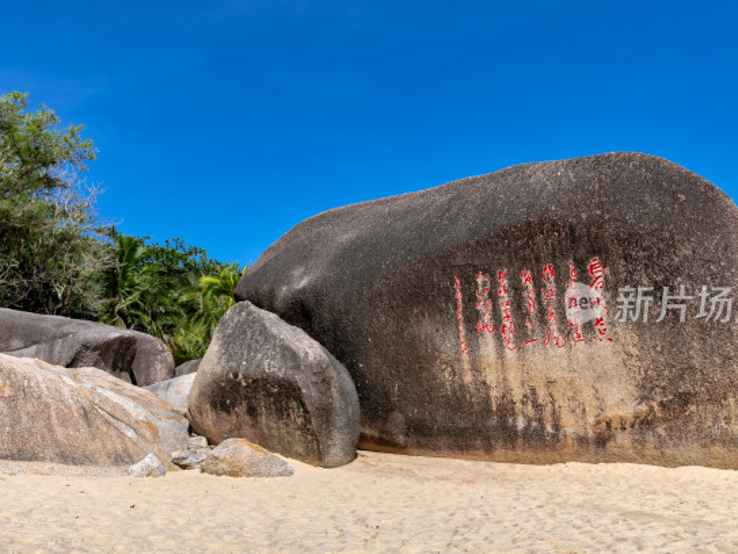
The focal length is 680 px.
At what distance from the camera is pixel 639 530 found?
4258 millimetres

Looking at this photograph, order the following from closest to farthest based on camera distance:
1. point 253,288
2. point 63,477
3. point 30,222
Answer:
1. point 63,477
2. point 253,288
3. point 30,222

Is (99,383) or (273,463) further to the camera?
(99,383)

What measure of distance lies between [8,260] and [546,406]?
1864 cm

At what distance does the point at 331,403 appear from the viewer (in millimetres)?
6993

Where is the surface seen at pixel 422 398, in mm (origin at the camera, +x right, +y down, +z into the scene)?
(585, 1343, 7460)

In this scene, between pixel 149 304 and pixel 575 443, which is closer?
pixel 575 443

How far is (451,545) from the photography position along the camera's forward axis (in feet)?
12.8

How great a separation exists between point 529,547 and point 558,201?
4020 millimetres

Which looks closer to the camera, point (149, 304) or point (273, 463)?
point (273, 463)

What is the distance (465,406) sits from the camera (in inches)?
285

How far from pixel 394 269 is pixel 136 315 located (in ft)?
57.0

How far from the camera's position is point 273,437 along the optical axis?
278 inches

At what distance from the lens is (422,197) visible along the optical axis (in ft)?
27.9

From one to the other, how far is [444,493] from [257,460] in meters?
1.77

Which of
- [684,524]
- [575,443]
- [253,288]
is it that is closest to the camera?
[684,524]

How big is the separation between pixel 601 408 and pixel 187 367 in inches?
409

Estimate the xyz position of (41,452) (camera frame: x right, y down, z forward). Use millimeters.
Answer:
(-2990, 1604, 5925)

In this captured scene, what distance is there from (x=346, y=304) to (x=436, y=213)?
4.81 ft

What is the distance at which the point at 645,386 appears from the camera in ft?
21.6

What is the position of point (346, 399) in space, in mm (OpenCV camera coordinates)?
(-245, 1328, 7246)

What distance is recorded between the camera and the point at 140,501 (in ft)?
15.7

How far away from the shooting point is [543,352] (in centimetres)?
697
